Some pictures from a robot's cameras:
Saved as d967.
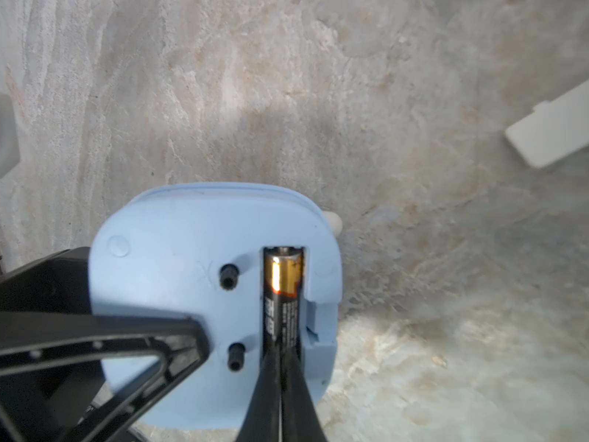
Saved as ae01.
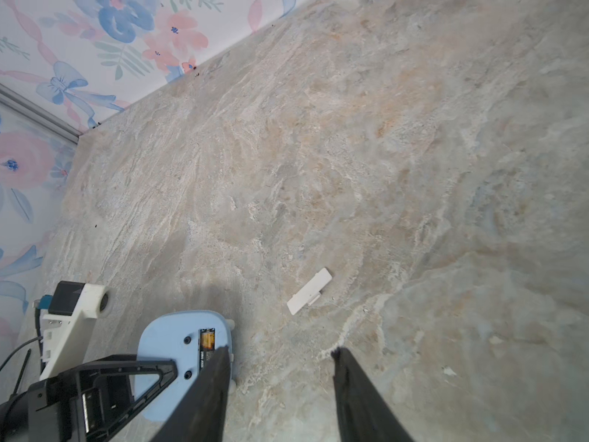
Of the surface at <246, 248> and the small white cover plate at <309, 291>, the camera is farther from the surface at <246, 248>.
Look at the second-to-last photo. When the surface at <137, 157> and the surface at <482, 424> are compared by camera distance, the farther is the surface at <137, 157>.
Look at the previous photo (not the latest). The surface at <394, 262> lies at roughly 115 mm from the camera.
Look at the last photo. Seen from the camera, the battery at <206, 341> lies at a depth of 251 mm.
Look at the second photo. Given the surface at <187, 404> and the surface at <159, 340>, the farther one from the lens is the surface at <159, 340>.
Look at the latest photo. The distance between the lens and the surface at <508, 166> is 242 mm.
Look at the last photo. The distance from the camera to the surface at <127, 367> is 221 mm.
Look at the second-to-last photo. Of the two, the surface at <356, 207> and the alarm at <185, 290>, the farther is the surface at <356, 207>.
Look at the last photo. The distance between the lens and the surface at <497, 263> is 221 mm.
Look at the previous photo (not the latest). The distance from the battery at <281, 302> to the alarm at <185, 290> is 33 mm.
